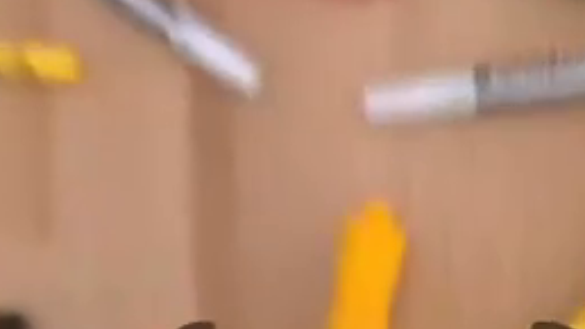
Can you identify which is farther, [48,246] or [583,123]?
[48,246]

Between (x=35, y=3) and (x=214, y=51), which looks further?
(x=35, y=3)

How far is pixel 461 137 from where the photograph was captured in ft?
0.678

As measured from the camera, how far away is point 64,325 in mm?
222

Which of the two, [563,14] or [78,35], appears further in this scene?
[78,35]

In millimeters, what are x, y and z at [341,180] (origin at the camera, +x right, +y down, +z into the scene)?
(14, 5, 212)

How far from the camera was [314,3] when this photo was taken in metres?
0.220

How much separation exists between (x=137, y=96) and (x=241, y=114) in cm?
3.3

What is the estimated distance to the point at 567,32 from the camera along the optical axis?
8.06 inches

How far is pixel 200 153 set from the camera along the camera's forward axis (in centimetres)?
22.1

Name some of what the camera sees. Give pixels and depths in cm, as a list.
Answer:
- yellow marker (350, 327): 19.2 cm

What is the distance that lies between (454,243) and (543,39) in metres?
0.062

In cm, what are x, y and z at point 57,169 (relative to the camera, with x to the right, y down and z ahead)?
(-7.2, 0.2, 22.9)

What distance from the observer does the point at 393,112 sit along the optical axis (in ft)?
0.673

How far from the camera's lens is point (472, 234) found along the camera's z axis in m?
0.202

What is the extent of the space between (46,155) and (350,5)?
0.103 metres

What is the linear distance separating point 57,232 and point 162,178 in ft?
0.123

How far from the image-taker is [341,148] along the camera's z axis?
21.3 centimetres
